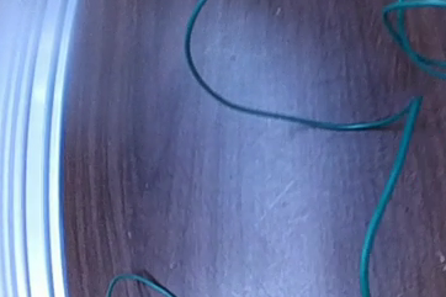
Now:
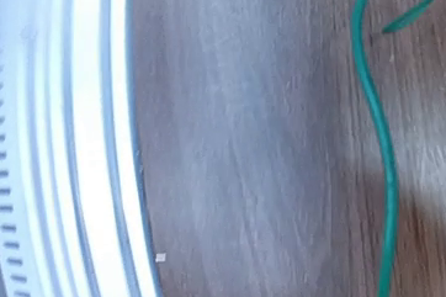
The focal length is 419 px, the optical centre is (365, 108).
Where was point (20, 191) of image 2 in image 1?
out of view
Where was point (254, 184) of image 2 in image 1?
out of view
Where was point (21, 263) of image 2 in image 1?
out of view
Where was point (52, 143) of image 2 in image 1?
out of view
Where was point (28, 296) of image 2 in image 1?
out of view
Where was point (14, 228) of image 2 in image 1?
out of view
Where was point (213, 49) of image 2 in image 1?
out of view
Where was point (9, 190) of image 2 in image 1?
out of view
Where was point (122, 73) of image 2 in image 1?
out of view
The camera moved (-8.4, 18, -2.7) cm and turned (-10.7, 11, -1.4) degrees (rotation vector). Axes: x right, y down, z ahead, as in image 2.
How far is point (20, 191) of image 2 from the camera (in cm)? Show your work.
In image 1: out of view, so can't triangulate
Estimated depth: about 18.5 cm
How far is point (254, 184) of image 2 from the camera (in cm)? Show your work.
In image 1: out of view, so can't triangulate
Estimated depth: about 18.4 cm
